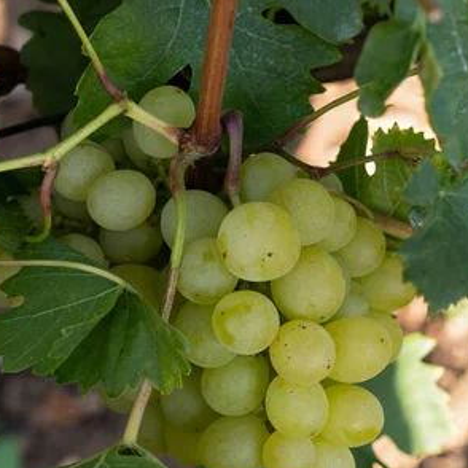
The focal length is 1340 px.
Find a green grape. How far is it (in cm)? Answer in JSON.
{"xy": [258, 242], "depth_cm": 27.1}
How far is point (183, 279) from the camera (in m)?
0.282
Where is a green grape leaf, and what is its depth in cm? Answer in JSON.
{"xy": [81, 328], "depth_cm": 28.0}
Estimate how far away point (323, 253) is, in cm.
28.9
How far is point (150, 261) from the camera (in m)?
0.310
